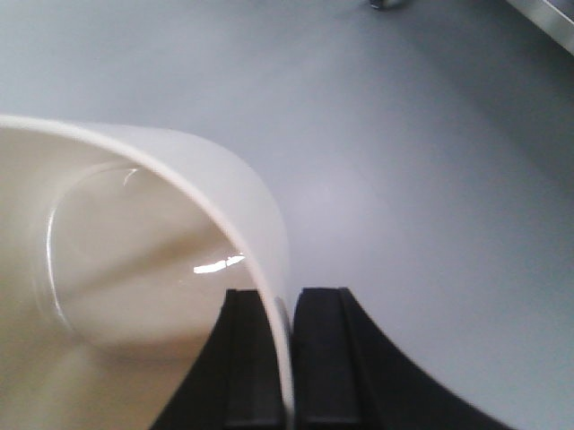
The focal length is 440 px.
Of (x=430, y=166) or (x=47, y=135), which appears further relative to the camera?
(x=430, y=166)

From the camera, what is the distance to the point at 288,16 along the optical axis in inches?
59.78

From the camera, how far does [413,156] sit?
1207 mm

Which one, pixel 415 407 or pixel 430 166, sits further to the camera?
pixel 430 166

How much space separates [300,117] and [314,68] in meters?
0.193

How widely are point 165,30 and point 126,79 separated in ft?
0.769

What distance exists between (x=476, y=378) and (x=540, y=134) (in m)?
0.657

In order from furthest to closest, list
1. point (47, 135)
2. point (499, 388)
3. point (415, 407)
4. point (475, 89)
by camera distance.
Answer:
point (475, 89) → point (499, 388) → point (47, 135) → point (415, 407)

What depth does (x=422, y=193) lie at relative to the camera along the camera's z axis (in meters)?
1.153

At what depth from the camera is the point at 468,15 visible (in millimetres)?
1410

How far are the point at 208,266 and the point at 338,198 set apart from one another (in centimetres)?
101.2

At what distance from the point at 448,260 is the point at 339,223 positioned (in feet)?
0.907

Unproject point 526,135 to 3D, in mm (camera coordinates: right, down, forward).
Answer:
(635, -171, 1189)

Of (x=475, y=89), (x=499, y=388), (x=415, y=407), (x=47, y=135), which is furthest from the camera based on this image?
(x=475, y=89)

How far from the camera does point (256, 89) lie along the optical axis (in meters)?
1.389

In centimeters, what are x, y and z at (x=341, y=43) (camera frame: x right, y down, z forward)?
(17.5, -50.4, 142.9)

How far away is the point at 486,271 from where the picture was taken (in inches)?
41.17

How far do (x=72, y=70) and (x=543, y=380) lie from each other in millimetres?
1634

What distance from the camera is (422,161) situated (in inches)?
47.02

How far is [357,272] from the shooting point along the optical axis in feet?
3.549

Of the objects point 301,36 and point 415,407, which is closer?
point 415,407

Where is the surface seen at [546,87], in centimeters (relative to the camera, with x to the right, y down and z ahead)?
(72.4, -31.5, 124.8)

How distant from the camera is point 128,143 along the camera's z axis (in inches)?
4.07
